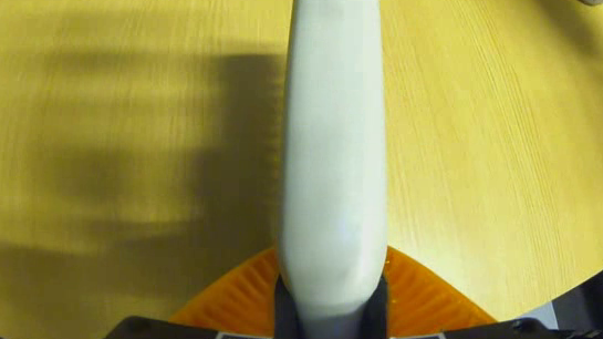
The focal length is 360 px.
Question: Is the spot at (516, 311) more remote from the camera than the broom near (333, 125)? (Y/N)
Answer: Y

Question: Depth reading at the spot at (520, 221)? (Unit: inches) Answer in a sentence.
Answer: The range from the camera to the spot at (520, 221) is 10.0 inches.

Question: What distance is there between the spot at (445, 130) and the broom near (333, 125)? (Unit: inches) Answer in a sentence.
Answer: Taking depth into account, the spot at (445, 130) and the broom near (333, 125) are 6.8 inches apart.

Question: In terms of distance to the camera, which is greater: the spot at (572, 111) or the spot at (313, 19)? Answer in a sentence.
Answer: Of the spot at (572, 111) and the spot at (313, 19), the one farther from the camera is the spot at (572, 111).

